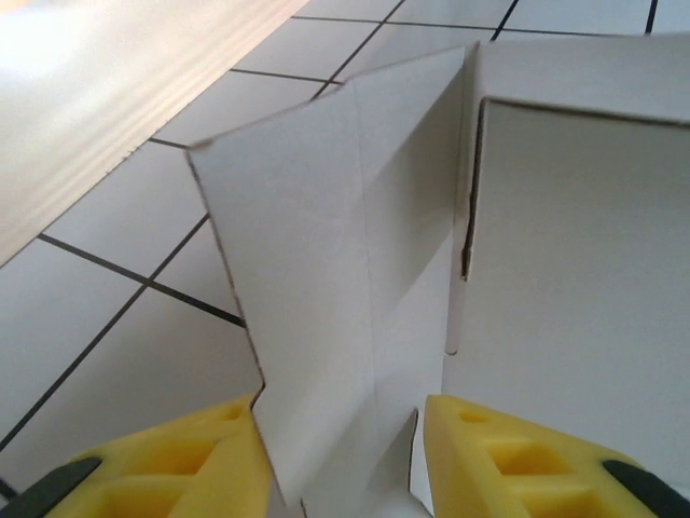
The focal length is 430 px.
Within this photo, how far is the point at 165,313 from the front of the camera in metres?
0.208

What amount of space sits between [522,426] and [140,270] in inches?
8.26

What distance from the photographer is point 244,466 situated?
6.8cm

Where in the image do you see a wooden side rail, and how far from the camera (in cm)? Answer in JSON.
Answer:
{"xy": [98, 97], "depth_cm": 27.1}

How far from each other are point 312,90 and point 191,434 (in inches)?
11.50

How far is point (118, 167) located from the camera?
295 mm

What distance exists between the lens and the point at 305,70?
0.338 m

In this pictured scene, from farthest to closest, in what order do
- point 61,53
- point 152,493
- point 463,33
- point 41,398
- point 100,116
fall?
point 463,33, point 100,116, point 61,53, point 41,398, point 152,493

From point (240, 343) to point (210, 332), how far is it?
0.056 ft

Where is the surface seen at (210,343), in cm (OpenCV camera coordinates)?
(-6.0, 3.7, 19.3)

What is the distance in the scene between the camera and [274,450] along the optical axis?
0.259 feet

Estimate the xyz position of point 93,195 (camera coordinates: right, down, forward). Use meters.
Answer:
(-0.164, -0.043, 0.278)

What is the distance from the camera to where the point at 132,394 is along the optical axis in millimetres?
183

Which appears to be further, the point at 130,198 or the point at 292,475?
the point at 130,198

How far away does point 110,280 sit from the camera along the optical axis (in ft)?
0.747

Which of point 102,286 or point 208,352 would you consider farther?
point 102,286

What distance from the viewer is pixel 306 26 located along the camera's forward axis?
39.1 centimetres

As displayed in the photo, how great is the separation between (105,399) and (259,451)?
14.1 cm
